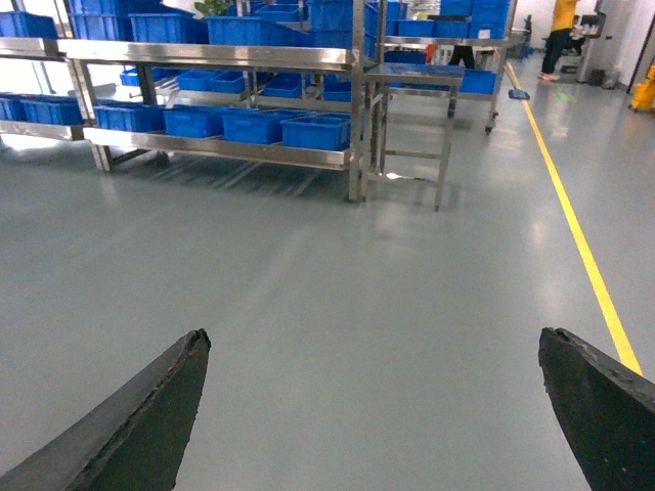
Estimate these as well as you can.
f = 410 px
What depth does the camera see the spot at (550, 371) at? Roughly 96 mm from the viewpoint.
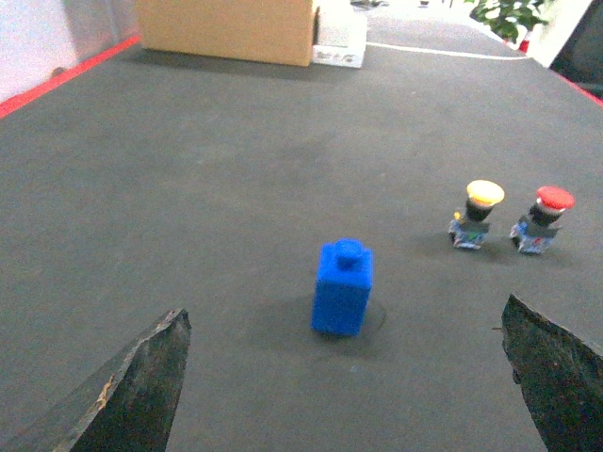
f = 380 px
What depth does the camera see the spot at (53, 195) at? Roughly 495 mm from the viewpoint.
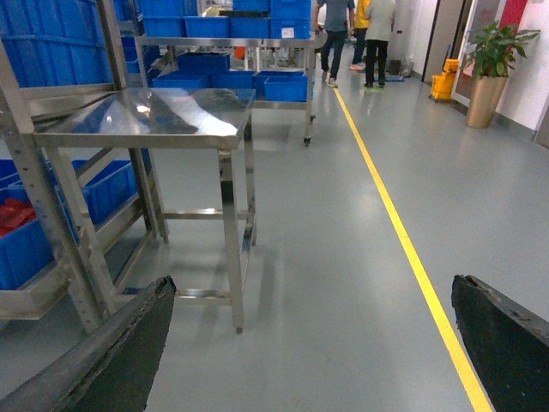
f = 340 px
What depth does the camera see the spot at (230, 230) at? Roughly 1064 mm from the viewpoint.
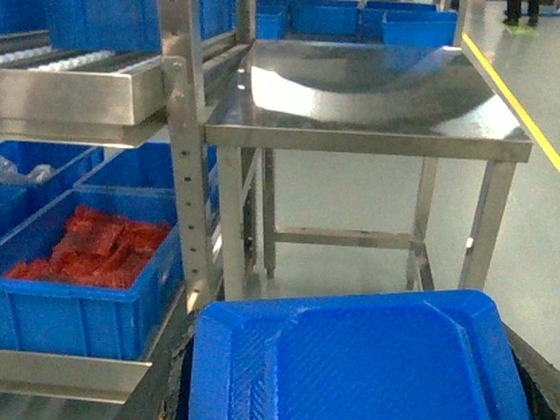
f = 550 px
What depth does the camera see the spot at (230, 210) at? Roughly 1038 mm from the viewpoint.
